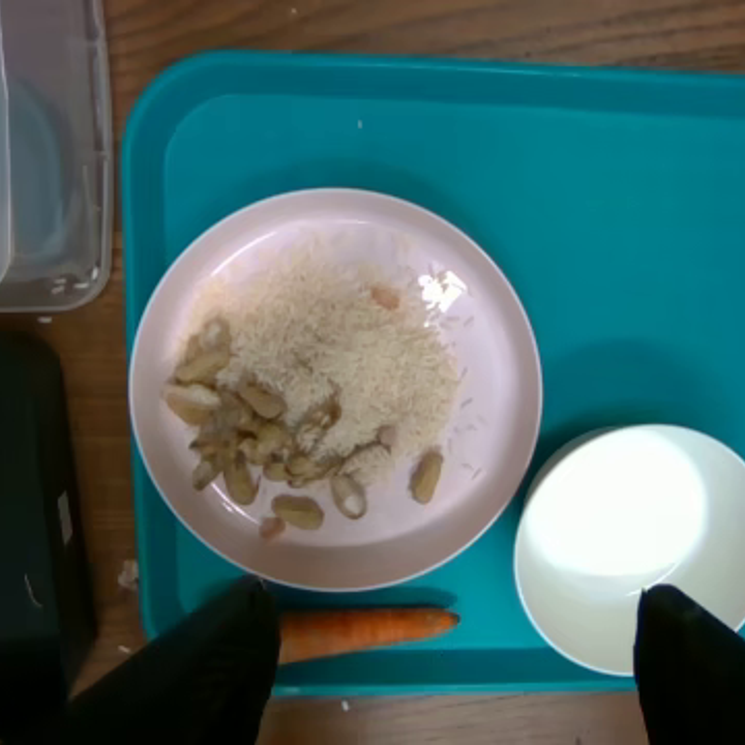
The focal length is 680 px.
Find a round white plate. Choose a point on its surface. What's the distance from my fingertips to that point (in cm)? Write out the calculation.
Where the fingertips would meet: pixel (452, 611), depth: about 9.5 cm
Round white plate: pixel (359, 226), depth: about 30.8 cm
Forward = object depth - fingertip depth = 30.8 - 9.5 = 21.3 cm
Right of the fingertips: about -4.5 cm
Down from the fingertips: about -10.1 cm
Straight-line distance = sqrt(forward^2 + right^2 + down^2) = sqrt(21.3^2 + (-4.5)^2 + (-10.1)^2) = 24.0 cm
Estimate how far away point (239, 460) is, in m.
0.32
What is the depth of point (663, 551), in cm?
34.2
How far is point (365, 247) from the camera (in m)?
0.31
